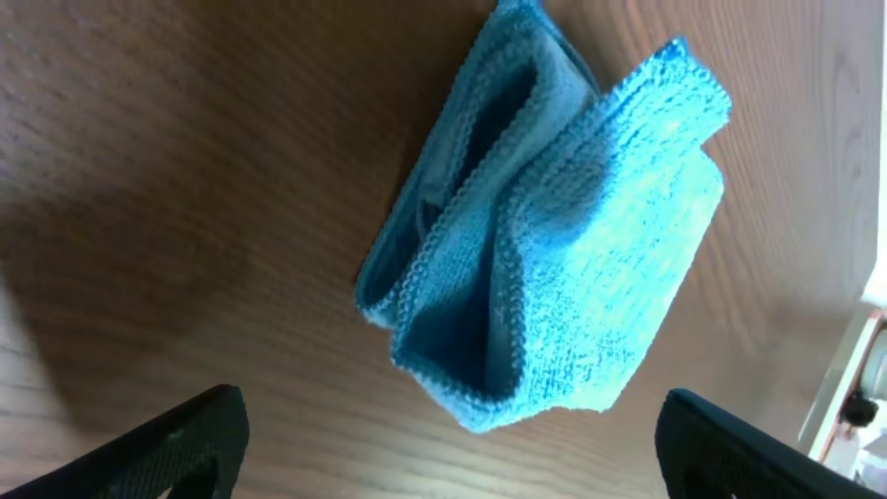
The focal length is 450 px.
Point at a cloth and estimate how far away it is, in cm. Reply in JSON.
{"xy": [556, 237], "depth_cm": 13.6}
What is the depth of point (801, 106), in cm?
36.2
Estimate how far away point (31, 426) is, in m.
0.101
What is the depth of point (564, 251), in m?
0.146
